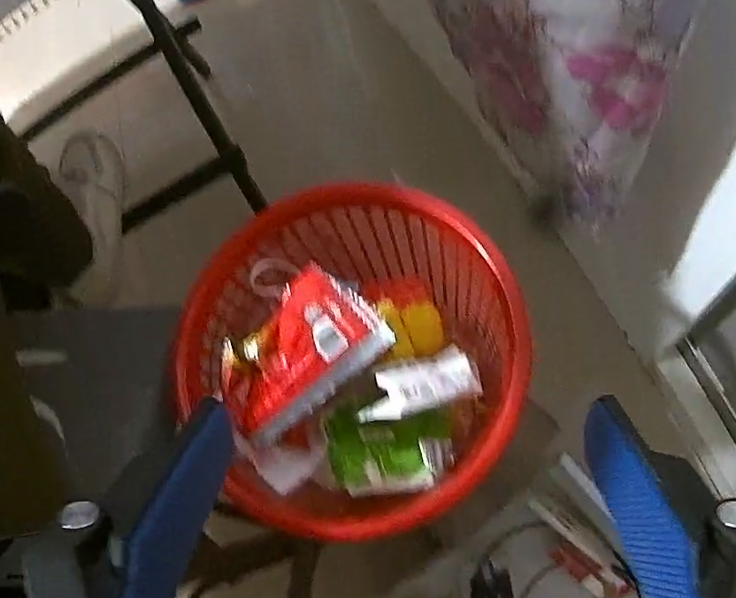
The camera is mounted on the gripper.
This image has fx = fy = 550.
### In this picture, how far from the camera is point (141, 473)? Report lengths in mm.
Around 87 mm.

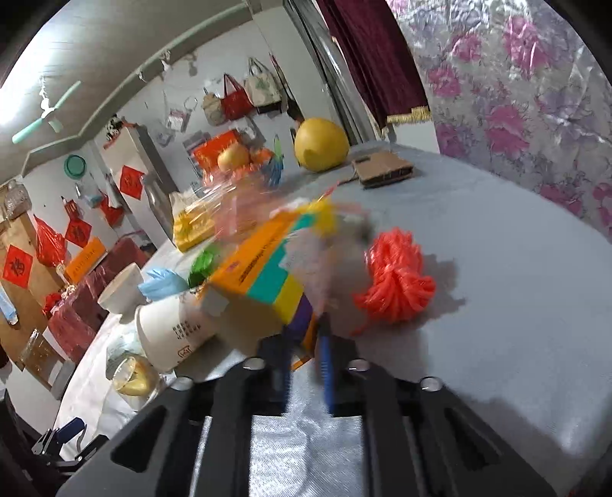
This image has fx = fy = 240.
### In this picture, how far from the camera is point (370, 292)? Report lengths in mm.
Around 135 mm.

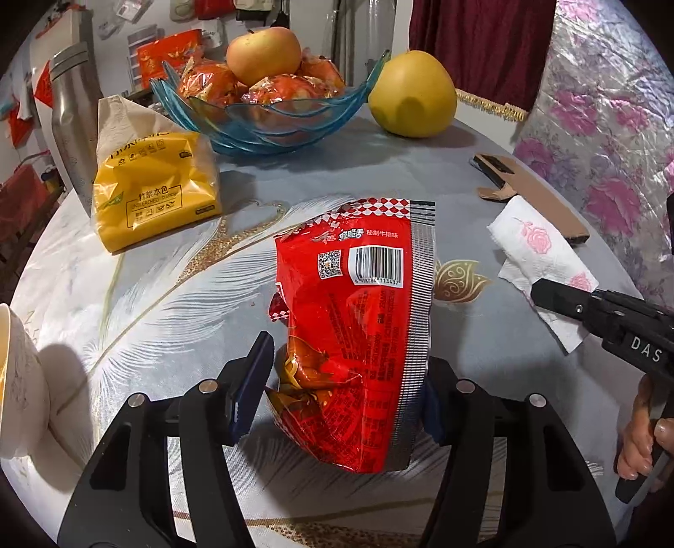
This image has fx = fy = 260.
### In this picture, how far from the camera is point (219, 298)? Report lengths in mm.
Around 147 mm.

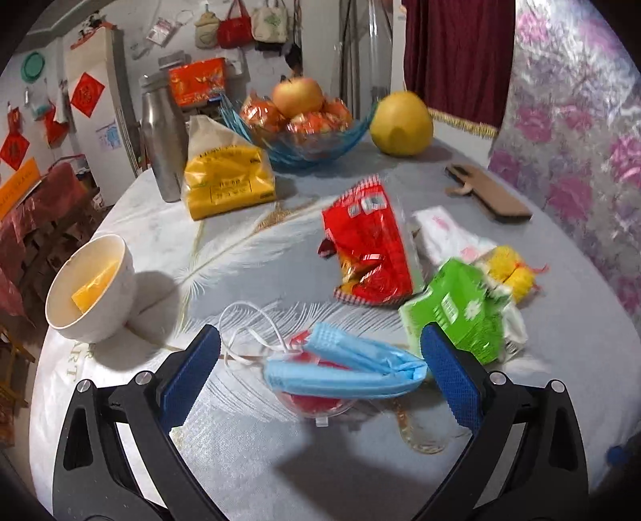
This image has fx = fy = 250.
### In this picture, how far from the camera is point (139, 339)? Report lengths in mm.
Around 168 mm.

